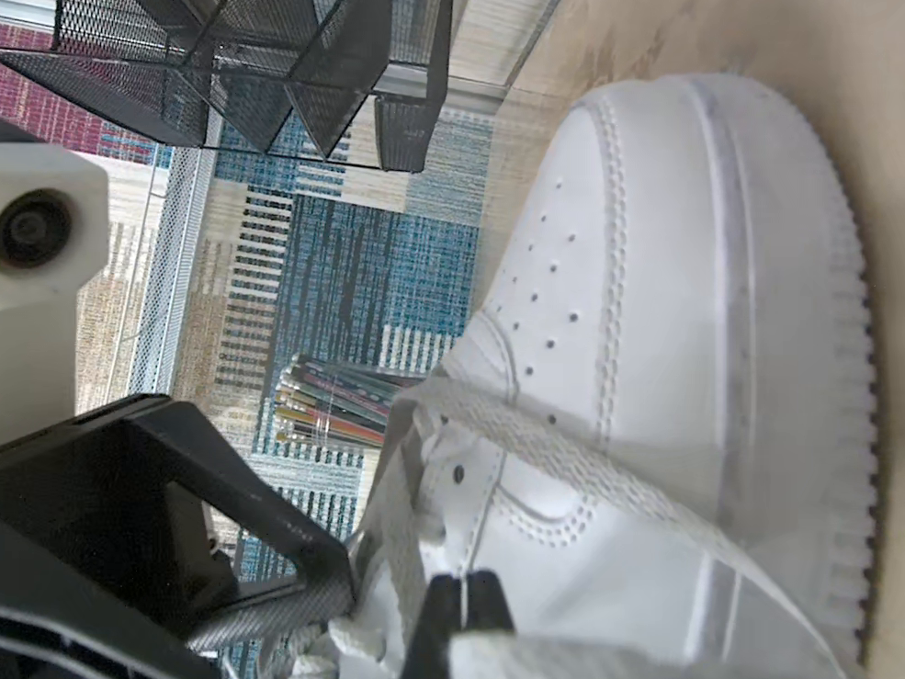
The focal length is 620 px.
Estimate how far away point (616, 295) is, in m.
0.123
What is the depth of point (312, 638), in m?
0.147
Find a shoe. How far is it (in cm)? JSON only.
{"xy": [631, 445], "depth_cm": 11.5}
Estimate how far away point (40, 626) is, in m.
0.119
